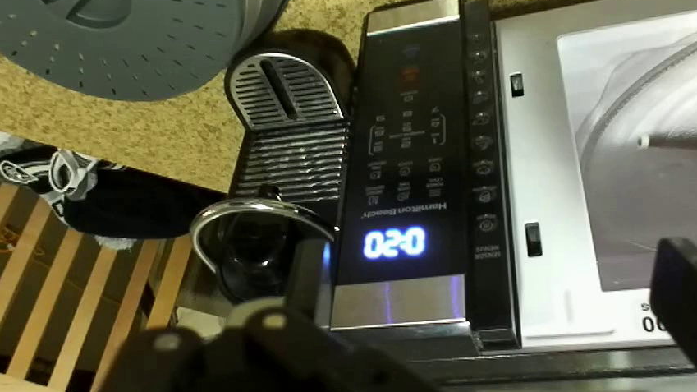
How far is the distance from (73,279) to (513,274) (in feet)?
3.15

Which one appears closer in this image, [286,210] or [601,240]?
[286,210]

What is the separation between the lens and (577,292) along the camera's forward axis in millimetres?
314

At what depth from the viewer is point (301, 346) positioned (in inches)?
4.25

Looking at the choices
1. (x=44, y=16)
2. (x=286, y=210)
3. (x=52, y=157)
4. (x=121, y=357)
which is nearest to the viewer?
(x=121, y=357)

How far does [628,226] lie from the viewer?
594 millimetres

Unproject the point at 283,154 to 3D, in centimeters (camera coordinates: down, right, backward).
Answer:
(-3.5, -5.5, -52.3)

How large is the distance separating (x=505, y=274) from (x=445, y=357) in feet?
0.17

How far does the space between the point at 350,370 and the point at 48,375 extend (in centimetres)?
108.7

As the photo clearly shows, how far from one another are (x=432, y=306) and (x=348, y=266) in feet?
0.19

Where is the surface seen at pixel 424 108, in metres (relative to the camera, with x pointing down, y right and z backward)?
(-0.057, 0.049, -0.390)

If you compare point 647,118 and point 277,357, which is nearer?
point 277,357

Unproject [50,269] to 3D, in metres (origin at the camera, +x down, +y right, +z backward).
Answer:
(0.126, -0.502, -1.049)

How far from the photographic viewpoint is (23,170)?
0.98 metres

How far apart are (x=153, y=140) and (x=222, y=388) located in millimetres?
580

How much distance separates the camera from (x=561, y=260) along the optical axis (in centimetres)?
32.8

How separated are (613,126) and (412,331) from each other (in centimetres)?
30.0

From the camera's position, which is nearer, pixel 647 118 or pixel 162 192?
pixel 647 118

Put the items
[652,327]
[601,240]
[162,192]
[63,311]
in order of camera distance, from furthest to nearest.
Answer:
[63,311]
[162,192]
[601,240]
[652,327]

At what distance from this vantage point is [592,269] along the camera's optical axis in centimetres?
32.0

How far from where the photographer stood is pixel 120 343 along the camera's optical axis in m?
1.05

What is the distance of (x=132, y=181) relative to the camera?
959 millimetres

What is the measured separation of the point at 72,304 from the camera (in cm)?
106.9
